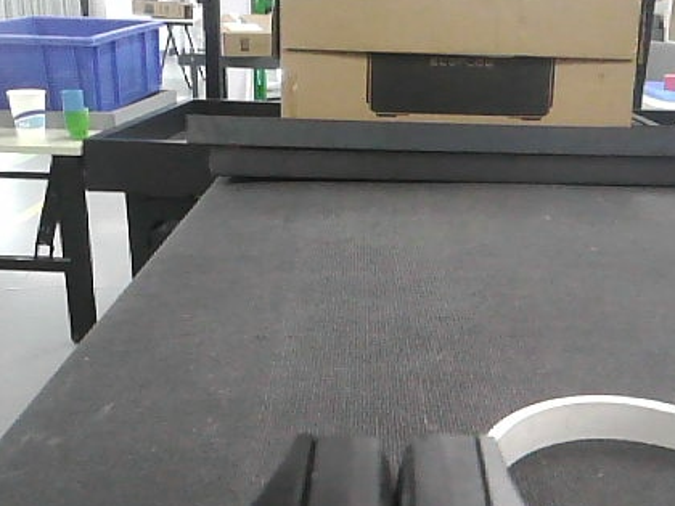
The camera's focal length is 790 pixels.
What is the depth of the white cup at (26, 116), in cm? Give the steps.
True size: about 8.9 cm
Opposite edges: (26, 89), (26, 138)
Apparent size = 138 - 89 = 49 px
Distance from the camera = focal length * true size / apparent size = 790 * 8.9 / 49 = 143.5 cm
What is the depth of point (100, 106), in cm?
154.1
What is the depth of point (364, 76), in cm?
100.1
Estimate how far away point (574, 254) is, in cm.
75.0
